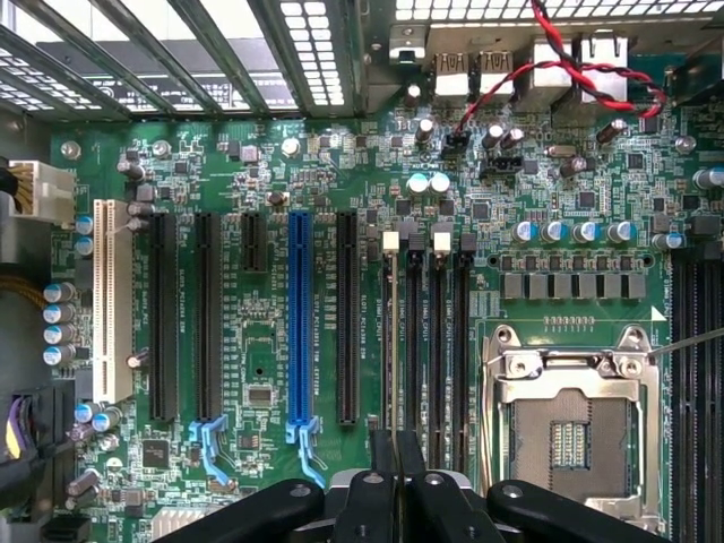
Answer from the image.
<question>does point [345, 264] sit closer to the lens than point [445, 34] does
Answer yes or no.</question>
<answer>no</answer>
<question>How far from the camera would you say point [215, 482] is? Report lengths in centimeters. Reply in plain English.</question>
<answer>Looks like 19.8 centimetres.</answer>
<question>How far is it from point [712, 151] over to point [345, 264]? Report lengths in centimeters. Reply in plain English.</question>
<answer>Somewhere around 16.6 centimetres.</answer>
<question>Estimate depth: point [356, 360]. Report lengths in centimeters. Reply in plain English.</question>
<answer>Roughly 19.5 centimetres from the viewpoint.</answer>
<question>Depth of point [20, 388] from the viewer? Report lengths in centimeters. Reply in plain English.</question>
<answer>Looks like 18.9 centimetres.</answer>
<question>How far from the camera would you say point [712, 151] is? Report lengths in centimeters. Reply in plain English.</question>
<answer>Roughly 19.1 centimetres.</answer>
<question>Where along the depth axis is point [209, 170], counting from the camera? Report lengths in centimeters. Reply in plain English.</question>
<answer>I'd say 19.9 centimetres.</answer>
